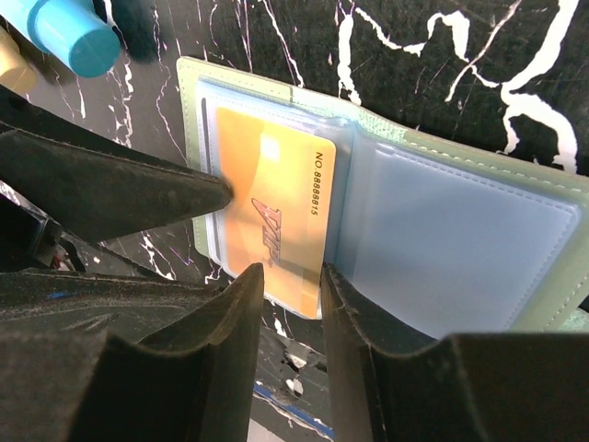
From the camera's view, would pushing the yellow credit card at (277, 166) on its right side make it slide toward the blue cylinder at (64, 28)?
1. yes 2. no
1. yes
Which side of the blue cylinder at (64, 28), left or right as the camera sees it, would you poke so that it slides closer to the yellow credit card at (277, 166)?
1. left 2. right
1. left
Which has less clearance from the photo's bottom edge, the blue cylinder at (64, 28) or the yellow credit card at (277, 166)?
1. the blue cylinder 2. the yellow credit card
2. the yellow credit card
